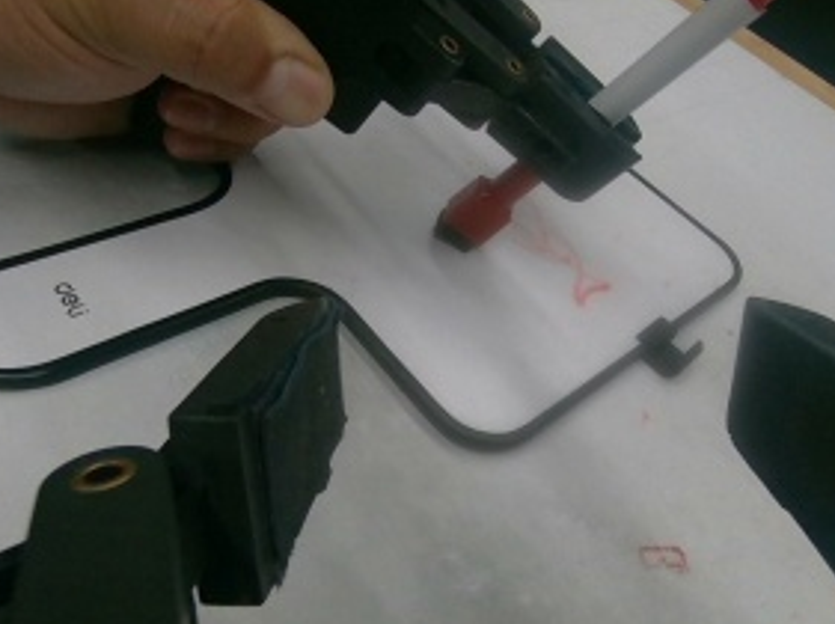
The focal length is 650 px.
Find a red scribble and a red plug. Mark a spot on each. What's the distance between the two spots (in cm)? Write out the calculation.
Red scribble: at (661, 554), depth ~ 17.6 cm
Red plug: at (476, 215), depth ~ 21.6 cm
Offset across the image ~ 11.1 cm
Depth offset = 21.6 - 17.6 = 4.0 cm
Straight-line distance = sqrt(offset across the image**2 + depth offset**2) = sqrt(11.1**2 + 4.0**2) = 11.8 cm
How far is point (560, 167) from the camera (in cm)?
18.2
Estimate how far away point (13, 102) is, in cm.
17.5
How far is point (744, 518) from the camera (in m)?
0.192
